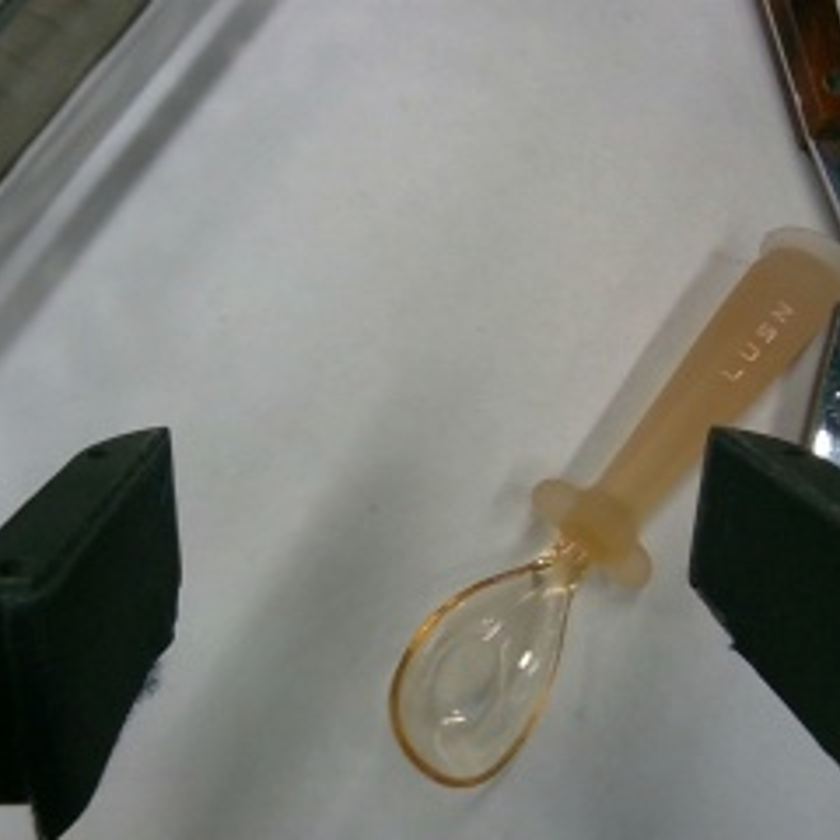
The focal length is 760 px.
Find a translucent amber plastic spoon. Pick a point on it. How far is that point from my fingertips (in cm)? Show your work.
Where the fingertips would meet: pixel (442, 470), depth ≈ 11.4 cm
Translucent amber plastic spoon: pixel (474, 677), depth ≈ 14.8 cm
Forward = object depth - fingertip depth = 14.8 - 11.4 = 3.4 cm
Right of the fingertips ≈ 0.9 cm
Down from the fingertips ≈ 4.3 cm
Total distance = √(forward² + right² + down²) = √(3.4² + 0.9² + 4.3²) = 5.6 cm
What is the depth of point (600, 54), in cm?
17.9
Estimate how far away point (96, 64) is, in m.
0.170
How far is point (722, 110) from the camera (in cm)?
17.7
